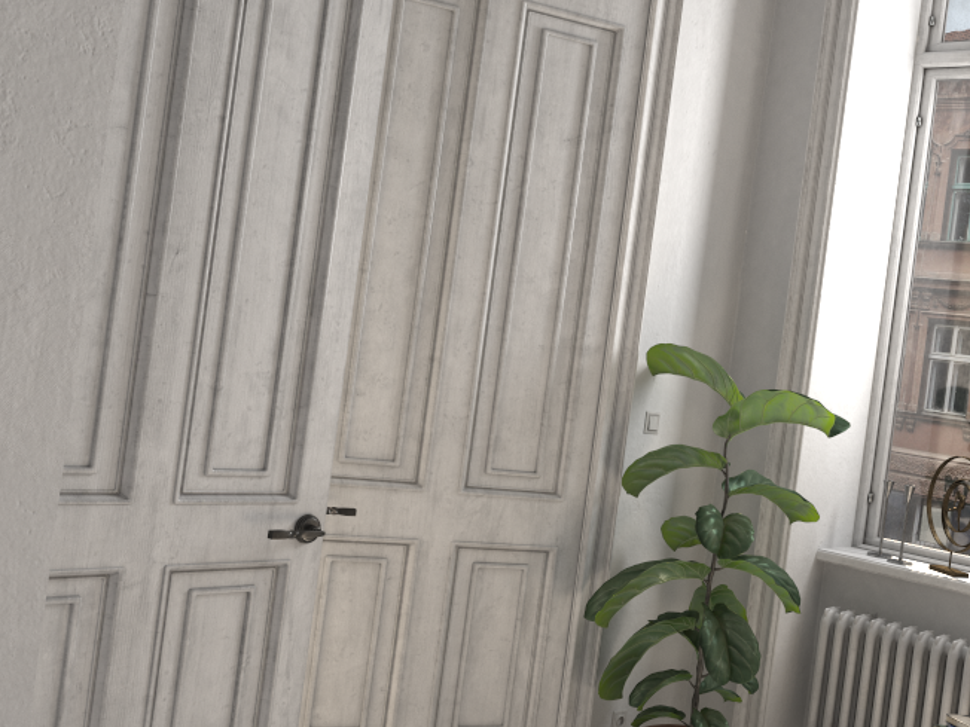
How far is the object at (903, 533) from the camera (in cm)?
486.3
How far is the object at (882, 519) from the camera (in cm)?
498.1
